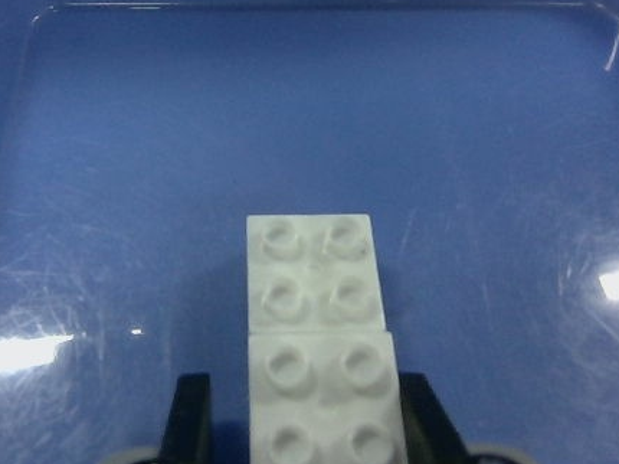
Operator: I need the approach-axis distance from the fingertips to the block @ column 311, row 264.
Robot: 8 millimeters
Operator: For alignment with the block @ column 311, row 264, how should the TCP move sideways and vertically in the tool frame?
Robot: 3 millimeters to the right; 35 millimeters up
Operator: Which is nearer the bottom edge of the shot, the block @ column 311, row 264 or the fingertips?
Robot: the fingertips
